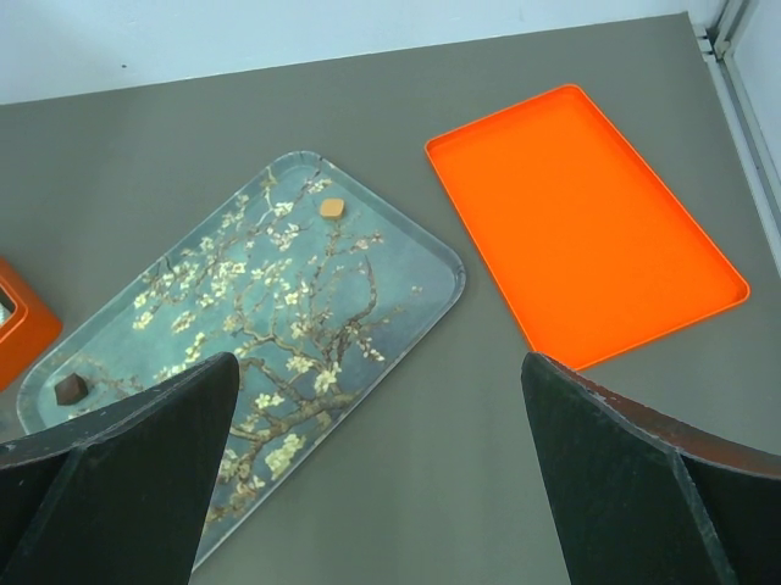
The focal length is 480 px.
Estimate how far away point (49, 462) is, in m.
0.07
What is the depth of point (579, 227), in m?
0.50
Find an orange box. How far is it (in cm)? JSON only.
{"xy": [603, 267], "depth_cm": 47.6}
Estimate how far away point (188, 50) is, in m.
0.71
